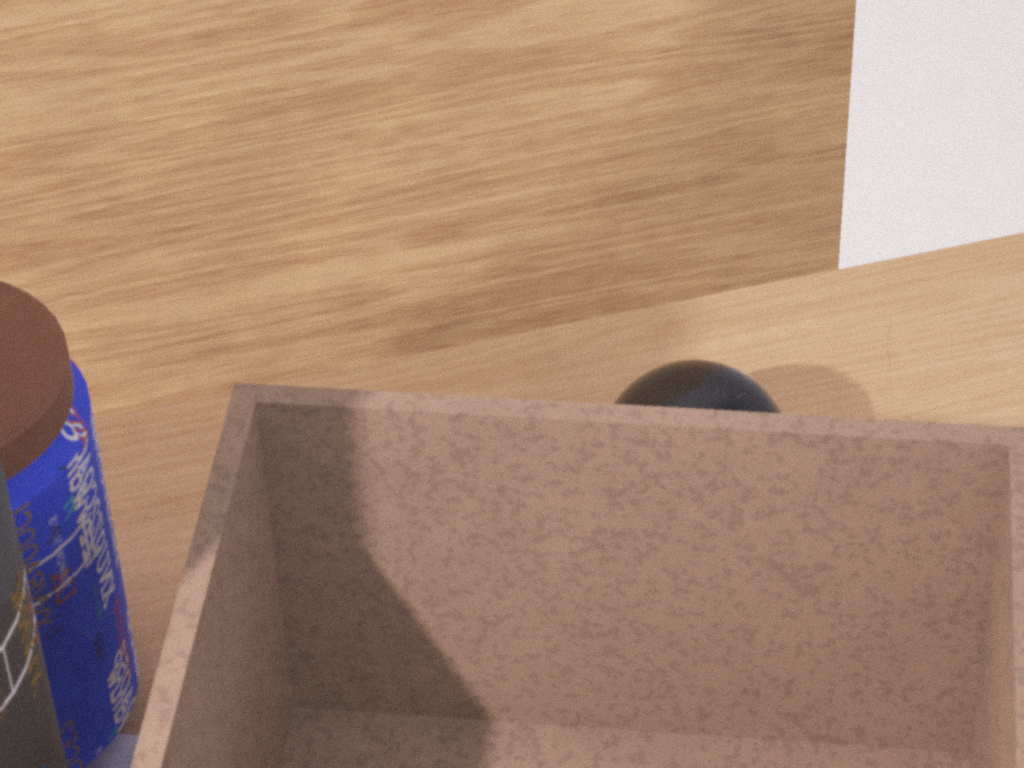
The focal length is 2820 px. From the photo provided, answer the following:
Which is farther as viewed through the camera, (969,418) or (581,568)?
(969,418)

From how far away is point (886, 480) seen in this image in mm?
699

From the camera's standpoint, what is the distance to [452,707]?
2.551 ft

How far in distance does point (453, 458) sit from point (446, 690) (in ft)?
0.295

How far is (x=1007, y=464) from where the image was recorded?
2.263 feet

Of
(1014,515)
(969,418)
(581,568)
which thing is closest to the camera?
(1014,515)

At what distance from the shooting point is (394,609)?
753 mm

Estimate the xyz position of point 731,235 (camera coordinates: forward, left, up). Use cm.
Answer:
(126.1, -9.8, 6.7)

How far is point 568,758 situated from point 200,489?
155 mm

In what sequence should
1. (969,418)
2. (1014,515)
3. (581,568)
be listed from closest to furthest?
(1014,515)
(581,568)
(969,418)

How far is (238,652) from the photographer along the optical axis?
70.1 centimetres

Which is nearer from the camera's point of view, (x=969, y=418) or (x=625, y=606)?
(x=625, y=606)

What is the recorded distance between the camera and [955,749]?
76.6cm

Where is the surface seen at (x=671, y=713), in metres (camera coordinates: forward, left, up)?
(0.769, -0.044, -0.090)

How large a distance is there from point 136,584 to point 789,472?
0.725 feet

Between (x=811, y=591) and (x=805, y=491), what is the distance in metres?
0.037

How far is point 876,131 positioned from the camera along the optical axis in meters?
2.222

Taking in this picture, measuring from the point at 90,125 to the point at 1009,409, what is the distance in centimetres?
43.0

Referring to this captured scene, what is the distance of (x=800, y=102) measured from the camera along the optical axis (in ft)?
4.004

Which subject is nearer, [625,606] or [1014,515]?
[1014,515]

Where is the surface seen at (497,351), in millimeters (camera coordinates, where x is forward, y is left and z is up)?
(895, 5, 10)

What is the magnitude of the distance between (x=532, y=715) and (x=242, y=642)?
0.105 metres

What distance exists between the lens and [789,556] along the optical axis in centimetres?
72.2
